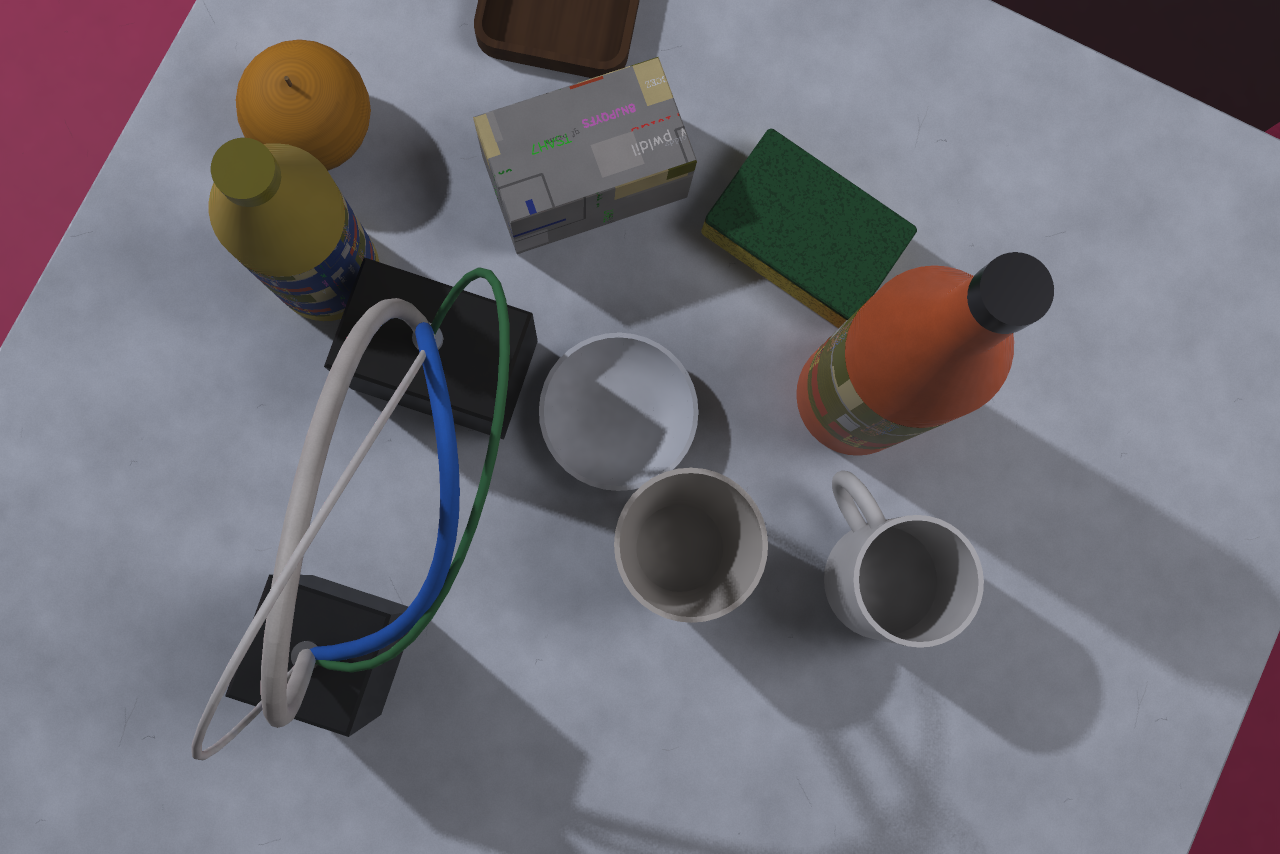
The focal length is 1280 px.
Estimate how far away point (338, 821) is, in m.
0.763
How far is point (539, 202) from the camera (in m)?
0.737
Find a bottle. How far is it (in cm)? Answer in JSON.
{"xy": [920, 353], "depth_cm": 58.4}
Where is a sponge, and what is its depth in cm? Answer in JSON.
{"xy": [807, 229], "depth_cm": 78.5}
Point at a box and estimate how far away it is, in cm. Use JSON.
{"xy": [586, 154], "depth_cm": 74.2}
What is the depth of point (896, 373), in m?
0.603
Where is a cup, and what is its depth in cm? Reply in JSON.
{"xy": [691, 545], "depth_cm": 78.8}
